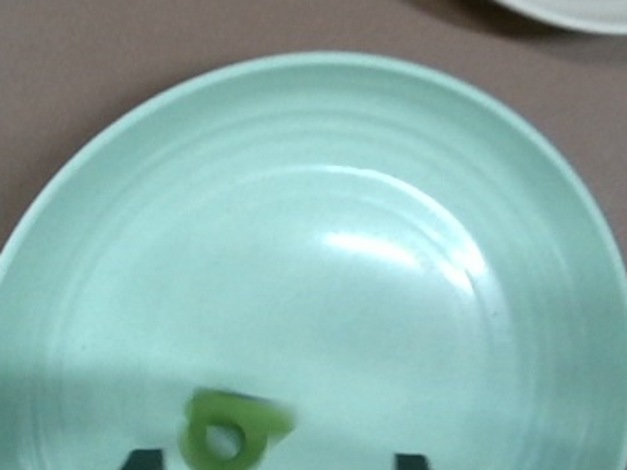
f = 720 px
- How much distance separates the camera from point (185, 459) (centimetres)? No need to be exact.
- 21 cm
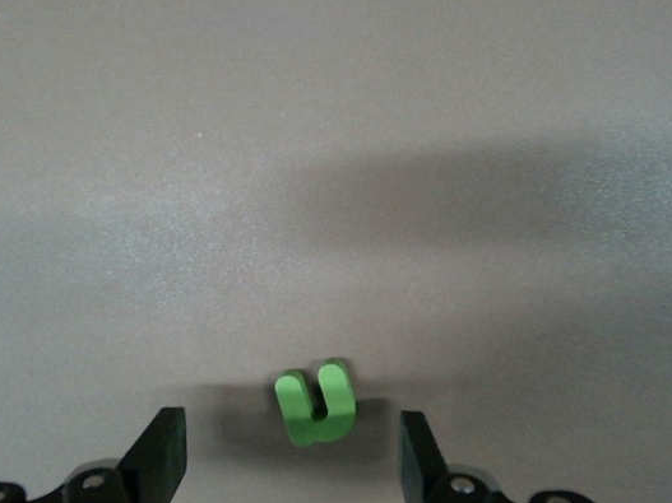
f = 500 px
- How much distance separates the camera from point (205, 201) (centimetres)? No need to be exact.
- 16 cm
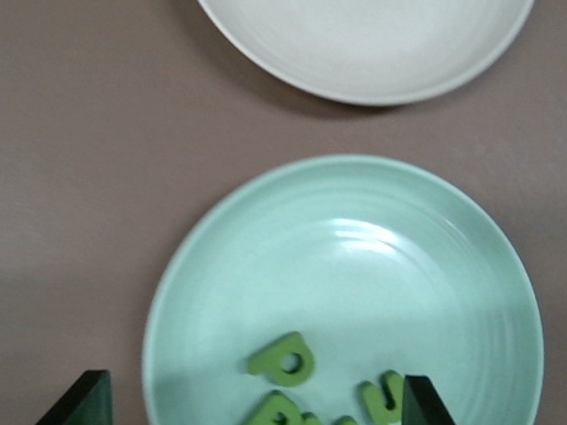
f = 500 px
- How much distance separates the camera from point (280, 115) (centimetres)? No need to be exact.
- 26 cm
